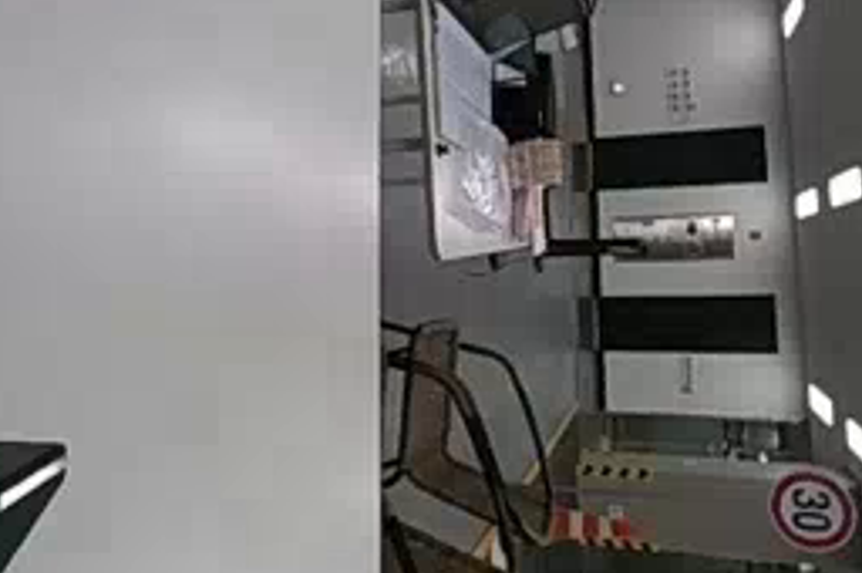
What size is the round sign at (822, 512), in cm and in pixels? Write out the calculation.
Real size: about 44.9 cm
Edges: (772, 512), (856, 512)
Apparent size = 856 - 772 = 84 px
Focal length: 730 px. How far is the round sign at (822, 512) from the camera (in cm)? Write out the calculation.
Depth = focal length * real size / apparent size = 730 * 44.9 / 84 = 390.2 cm
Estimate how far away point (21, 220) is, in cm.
32.0
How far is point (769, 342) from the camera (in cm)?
870.7
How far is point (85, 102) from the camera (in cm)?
36.0
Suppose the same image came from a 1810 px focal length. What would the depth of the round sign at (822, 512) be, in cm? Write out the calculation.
Depth = focal length * real size / apparent size = 1810 * 44.9 / 84 = 967.5 cm
